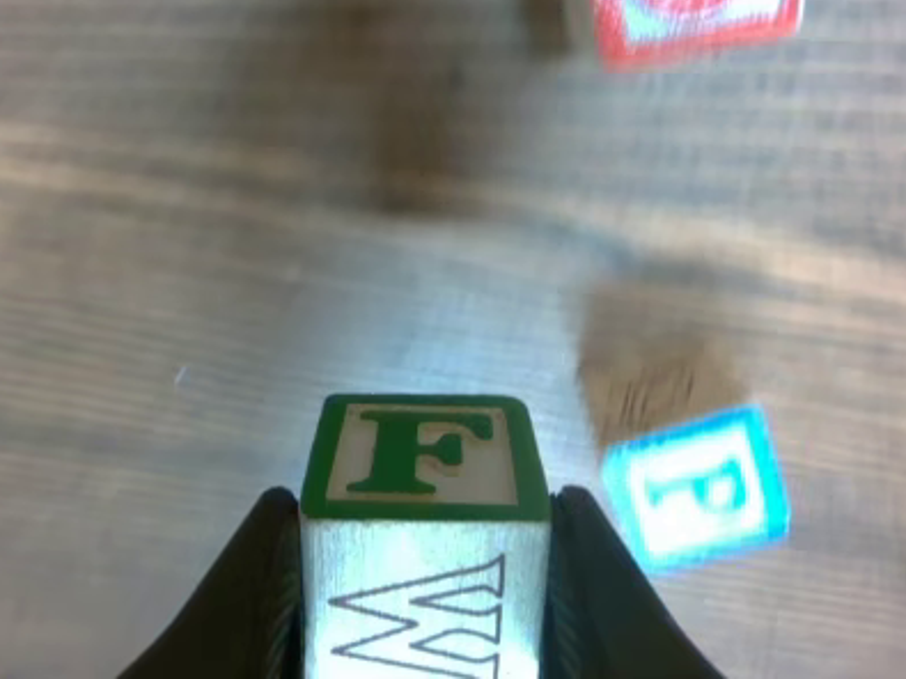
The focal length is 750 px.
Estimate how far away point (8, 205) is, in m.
0.157
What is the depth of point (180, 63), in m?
0.144
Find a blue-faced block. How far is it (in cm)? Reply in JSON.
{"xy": [693, 475], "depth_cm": 13.9}
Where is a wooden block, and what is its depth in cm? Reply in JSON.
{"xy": [423, 508], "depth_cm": 8.5}
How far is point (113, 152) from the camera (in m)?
0.151
